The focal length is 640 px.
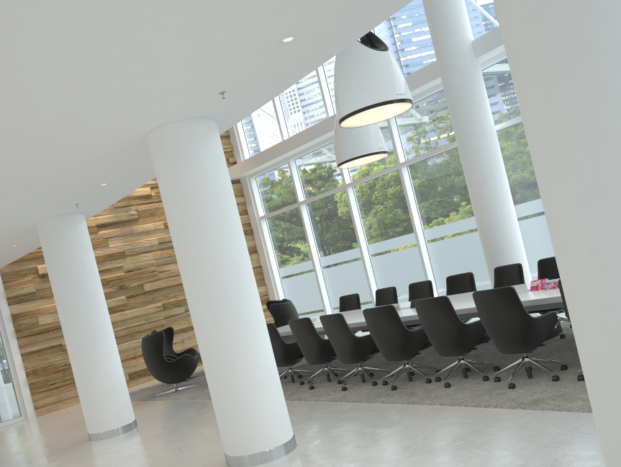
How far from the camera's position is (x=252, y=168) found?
15.7 m

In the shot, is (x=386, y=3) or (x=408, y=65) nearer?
(x=386, y=3)

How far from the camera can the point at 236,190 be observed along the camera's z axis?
16.4 metres

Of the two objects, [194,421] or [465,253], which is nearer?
[194,421]

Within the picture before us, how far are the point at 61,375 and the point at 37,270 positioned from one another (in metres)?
2.24

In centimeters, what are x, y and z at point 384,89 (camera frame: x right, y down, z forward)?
(80, -154, 704)

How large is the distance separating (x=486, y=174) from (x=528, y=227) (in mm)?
1322

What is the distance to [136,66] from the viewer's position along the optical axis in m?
4.22

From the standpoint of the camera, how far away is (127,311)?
14.1 m

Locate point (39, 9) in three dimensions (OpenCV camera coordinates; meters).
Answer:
(-1.33, -1.09, 3.19)

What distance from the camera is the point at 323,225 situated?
14988mm

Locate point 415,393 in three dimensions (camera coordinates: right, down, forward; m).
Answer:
(1.12, 1.70, 6.74)

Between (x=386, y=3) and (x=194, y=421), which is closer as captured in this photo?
(x=386, y=3)

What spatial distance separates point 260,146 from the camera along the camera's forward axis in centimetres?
1618

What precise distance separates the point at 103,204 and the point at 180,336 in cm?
669

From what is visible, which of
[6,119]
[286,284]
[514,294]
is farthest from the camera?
[286,284]

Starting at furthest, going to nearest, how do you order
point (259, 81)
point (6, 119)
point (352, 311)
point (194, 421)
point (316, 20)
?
point (352, 311) > point (194, 421) > point (259, 81) > point (6, 119) > point (316, 20)

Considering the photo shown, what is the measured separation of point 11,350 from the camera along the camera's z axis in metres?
12.6

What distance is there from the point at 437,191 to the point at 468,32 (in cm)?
299

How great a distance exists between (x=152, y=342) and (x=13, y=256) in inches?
121

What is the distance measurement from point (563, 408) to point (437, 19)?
7647mm

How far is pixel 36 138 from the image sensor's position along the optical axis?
202 inches

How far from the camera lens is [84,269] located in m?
8.64
